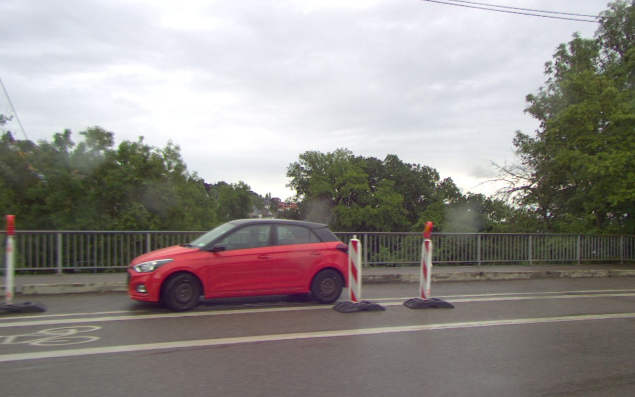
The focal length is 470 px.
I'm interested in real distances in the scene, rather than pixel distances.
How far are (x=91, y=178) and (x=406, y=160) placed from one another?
53930 millimetres

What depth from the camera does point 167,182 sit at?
3242 cm

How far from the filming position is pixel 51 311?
23.0ft

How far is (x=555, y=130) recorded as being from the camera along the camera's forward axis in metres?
17.8

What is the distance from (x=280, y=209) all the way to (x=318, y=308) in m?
60.8

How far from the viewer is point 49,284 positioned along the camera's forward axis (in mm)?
8826

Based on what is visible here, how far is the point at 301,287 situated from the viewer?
328 inches

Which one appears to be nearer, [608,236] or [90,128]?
[608,236]

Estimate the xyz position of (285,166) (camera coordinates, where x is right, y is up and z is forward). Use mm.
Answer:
(-4278, 4145, 64190)

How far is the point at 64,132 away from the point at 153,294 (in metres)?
27.8

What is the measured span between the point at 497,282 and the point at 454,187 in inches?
2278

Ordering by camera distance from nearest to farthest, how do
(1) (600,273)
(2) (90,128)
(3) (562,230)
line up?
(1) (600,273) < (3) (562,230) < (2) (90,128)

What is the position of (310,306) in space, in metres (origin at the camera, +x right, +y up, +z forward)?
(-0.13, -1.79, 7.95)

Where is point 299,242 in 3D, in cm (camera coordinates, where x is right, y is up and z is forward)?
(-32, -76, 837)

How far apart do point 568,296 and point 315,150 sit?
2216 inches

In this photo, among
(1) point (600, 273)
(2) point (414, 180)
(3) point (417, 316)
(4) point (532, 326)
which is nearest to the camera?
(4) point (532, 326)

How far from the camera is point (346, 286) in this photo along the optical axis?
7925 mm

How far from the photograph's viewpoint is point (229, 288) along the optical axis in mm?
7829

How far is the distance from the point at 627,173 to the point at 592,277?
5.02 m

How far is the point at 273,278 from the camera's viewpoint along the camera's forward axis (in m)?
8.10

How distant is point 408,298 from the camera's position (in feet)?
27.5

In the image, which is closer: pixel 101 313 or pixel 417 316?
pixel 101 313

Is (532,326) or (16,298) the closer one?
(532,326)
